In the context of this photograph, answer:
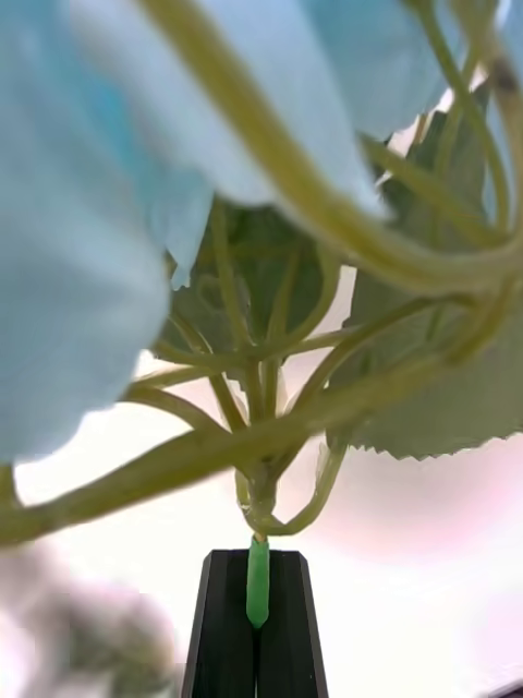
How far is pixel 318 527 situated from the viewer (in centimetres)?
24.0

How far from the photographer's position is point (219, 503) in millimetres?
230

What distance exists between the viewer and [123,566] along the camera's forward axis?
23.9 centimetres

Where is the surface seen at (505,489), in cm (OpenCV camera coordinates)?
(14.0, 8.0, 24.1)

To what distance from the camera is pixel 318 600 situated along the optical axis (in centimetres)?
25.6

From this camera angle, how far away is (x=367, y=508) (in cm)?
23.9

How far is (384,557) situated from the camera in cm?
25.0

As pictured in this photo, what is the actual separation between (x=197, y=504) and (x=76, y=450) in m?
0.069

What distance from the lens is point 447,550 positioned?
252 millimetres

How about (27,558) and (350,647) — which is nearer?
(27,558)

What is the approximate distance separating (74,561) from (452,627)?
0.238m

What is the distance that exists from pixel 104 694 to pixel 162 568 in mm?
99

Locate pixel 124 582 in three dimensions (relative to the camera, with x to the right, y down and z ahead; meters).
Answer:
(-0.077, 0.134, 0.242)

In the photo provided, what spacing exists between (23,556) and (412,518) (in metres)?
0.217

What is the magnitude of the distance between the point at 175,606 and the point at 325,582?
3.51 inches

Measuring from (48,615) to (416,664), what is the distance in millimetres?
235

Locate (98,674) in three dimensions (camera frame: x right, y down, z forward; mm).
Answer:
(-98, 199, 258)

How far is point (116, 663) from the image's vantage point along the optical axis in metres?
0.258

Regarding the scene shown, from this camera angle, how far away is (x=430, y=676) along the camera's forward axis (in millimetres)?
284

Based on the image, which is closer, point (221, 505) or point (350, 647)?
point (221, 505)
